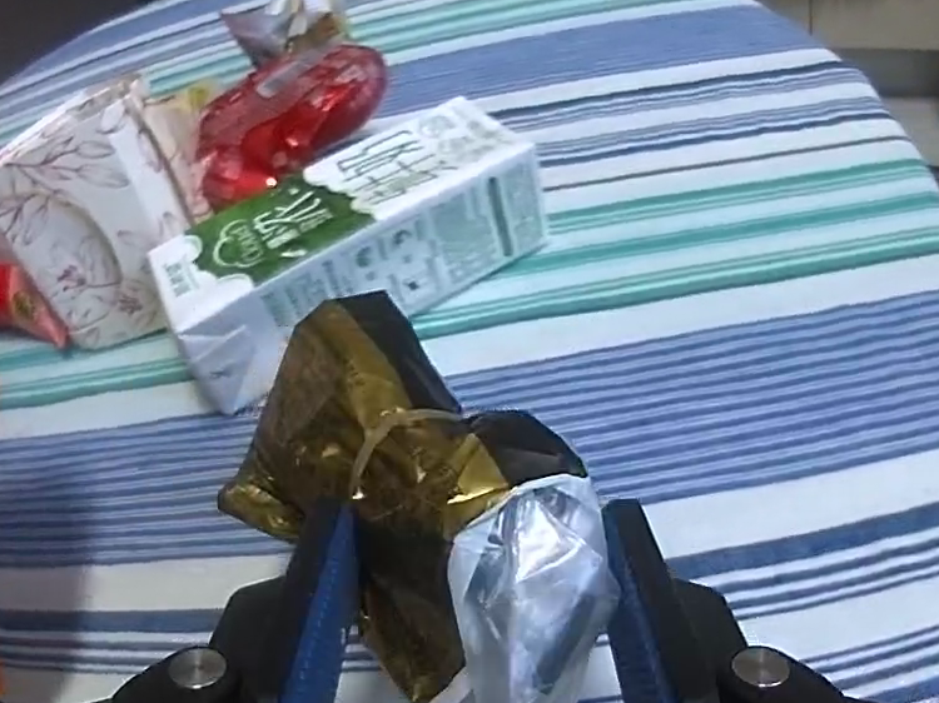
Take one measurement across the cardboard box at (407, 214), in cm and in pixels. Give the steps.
Real size ~ 11.5 cm
Edge pixels: (176, 339), (532, 148)
Size in pixels = sqrt((532 - 176)**2 + (339 - 148)**2) = 404 px
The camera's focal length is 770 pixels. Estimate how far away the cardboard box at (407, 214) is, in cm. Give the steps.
Distance = focal length * real size / size in pixels = 770 * 11.5 / 404 = 21.9 cm
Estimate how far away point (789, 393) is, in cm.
19.0
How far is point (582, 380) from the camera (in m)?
0.207
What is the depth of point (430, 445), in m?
0.112
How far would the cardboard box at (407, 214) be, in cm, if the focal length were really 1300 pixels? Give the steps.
Distance = focal length * real size / size in pixels = 1300 * 11.5 / 404 = 37.0 cm
